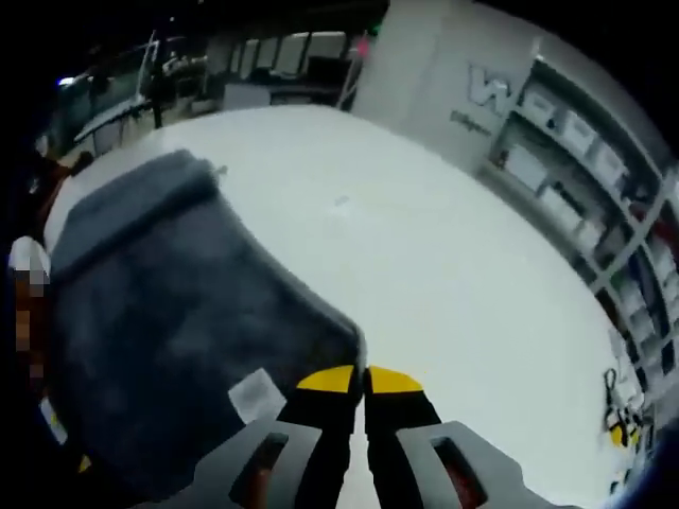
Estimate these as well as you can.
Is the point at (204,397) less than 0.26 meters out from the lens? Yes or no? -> Yes
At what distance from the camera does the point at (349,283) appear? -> Roughly 23.7 centimeters
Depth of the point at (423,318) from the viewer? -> Roughly 23.2 centimeters
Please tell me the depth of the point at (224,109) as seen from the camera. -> Roughly 191.5 centimeters
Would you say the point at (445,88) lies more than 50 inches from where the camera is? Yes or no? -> Yes
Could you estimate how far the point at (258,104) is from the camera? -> Roughly 168.1 centimeters
